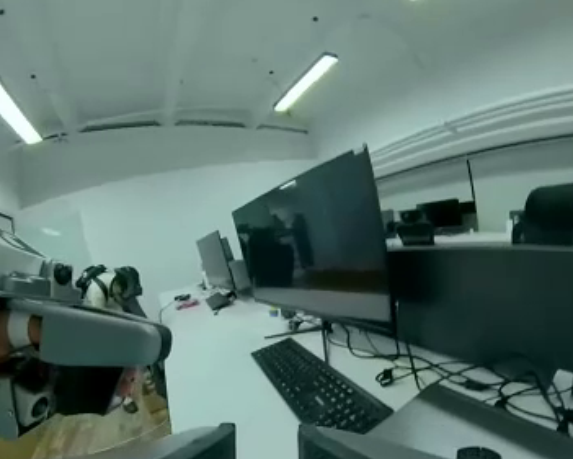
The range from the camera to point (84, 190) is 3.1 metres.
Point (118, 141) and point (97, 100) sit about 0.7 metres from each other.
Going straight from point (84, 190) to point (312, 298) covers 3.9 metres.
